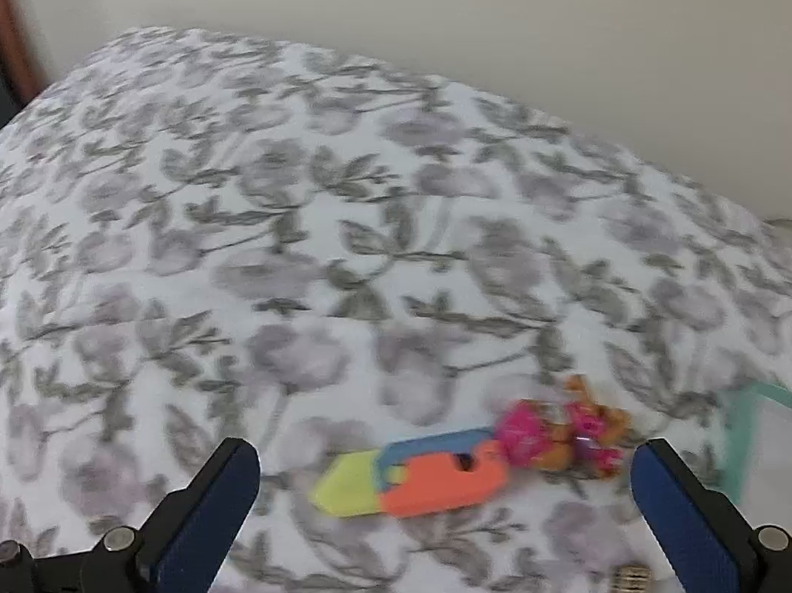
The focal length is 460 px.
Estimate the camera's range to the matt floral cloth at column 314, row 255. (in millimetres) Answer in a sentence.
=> Relative to the camera, the matt floral cloth at column 314, row 255 sits at a depth of 317 mm.
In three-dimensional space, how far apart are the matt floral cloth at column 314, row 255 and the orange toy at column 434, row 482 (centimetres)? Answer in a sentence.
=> A string stretched from the matt floral cloth at column 314, row 255 to the orange toy at column 434, row 482 would measure 18.0 cm.
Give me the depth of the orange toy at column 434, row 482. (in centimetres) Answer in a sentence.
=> In this image, the depth of the orange toy at column 434, row 482 is roughly 23.1 cm.
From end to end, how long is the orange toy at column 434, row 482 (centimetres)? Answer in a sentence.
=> From one end to the other, the orange toy at column 434, row 482 is roughly 7.0 cm.
